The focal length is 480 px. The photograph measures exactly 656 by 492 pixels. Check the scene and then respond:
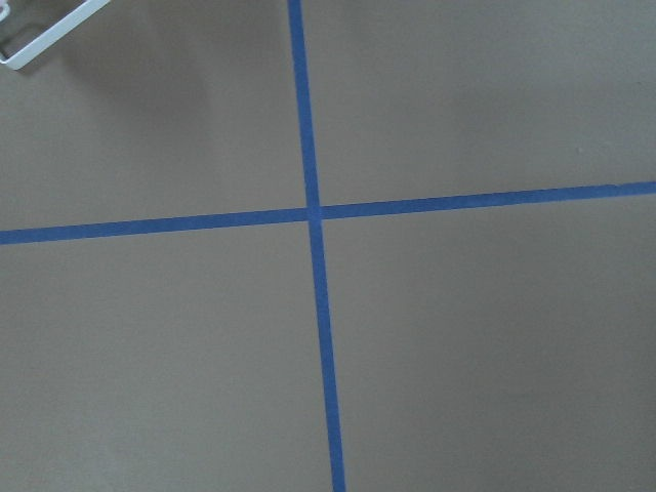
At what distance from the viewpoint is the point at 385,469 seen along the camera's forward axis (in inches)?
14.18

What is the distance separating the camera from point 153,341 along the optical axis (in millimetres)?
349

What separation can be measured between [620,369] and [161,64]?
0.411 m

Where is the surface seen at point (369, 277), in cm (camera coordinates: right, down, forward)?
(3.0, 2.1, 35.4)

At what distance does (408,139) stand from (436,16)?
0.091m

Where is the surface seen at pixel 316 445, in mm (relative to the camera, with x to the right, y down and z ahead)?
(-9, 147, 357)

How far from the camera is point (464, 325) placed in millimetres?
358

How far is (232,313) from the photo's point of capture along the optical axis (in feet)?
1.149

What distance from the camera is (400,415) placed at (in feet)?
1.178

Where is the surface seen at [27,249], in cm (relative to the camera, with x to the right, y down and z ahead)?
(-21.7, 0.1, 34.2)

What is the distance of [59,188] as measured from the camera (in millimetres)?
341

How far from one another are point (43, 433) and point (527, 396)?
1.186ft

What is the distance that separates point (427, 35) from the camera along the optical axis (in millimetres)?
348

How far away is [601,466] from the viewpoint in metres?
0.368

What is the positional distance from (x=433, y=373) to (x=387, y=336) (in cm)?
4.4

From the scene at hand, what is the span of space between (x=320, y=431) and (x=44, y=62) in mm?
333

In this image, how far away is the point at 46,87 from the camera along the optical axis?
337 mm

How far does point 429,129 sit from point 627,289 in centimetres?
19.4
